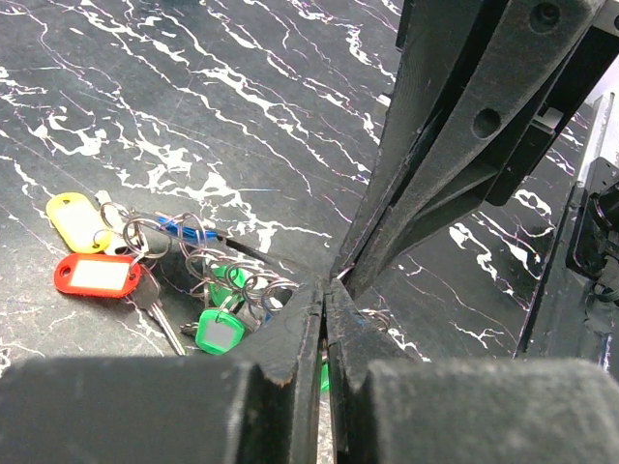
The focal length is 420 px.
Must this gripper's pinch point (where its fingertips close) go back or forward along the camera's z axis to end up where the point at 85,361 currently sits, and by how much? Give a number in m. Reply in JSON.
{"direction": "back", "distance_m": 0.115}

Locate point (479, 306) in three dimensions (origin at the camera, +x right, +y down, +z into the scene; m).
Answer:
(0.128, 0.056, 0.307)

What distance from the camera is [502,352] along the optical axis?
291 mm

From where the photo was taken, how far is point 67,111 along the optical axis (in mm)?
288

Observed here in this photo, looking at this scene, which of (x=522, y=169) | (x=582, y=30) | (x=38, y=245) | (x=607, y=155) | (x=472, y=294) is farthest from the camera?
(x=607, y=155)

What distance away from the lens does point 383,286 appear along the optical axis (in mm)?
290

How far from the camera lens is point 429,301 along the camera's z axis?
11.64 inches

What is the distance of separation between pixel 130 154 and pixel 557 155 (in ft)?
1.446

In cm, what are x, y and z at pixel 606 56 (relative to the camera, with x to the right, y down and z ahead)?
(10.0, -5.9, 13.4)

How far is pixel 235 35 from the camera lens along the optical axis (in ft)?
1.283

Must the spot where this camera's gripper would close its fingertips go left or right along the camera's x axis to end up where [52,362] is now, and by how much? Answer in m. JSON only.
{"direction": "left", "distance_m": 0.026}

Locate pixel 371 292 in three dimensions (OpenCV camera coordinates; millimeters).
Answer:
(43, 41, 284)

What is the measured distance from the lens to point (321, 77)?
0.398 metres

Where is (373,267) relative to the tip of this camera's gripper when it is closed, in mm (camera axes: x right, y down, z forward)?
(19, -6, 6)

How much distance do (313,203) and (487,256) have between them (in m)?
0.152

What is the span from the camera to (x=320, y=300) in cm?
12.4

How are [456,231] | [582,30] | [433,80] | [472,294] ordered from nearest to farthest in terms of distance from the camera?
[582,30] → [433,80] → [472,294] → [456,231]

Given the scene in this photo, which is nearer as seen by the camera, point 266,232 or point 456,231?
point 266,232

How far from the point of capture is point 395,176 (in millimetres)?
147

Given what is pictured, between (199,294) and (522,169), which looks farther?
(199,294)

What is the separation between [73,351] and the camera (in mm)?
212

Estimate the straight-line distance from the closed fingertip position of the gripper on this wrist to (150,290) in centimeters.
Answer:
13.1

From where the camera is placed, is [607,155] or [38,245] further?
[607,155]

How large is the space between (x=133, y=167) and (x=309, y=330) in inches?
8.93

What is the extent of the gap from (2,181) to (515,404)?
0.294 meters

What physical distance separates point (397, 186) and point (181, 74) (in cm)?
25.9

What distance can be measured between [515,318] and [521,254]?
0.067 metres
